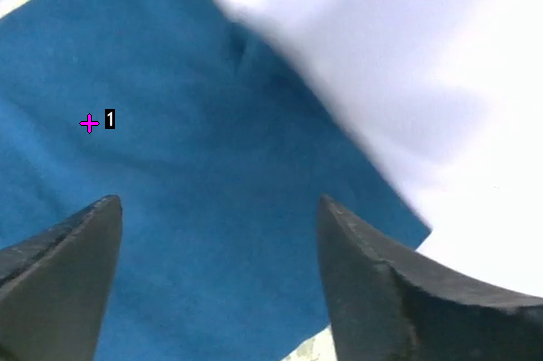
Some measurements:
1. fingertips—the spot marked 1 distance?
11.8 cm
